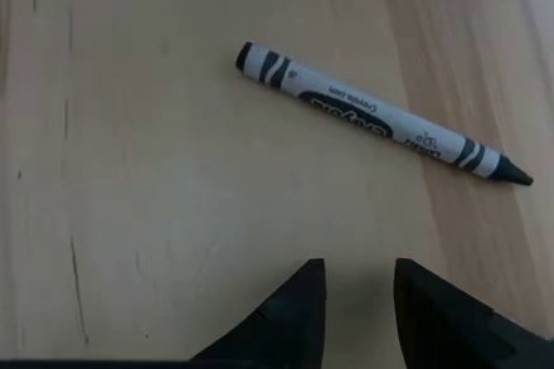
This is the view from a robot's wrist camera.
The silvery grey crayon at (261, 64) lies roughly 6.2 cm from the fingertips.
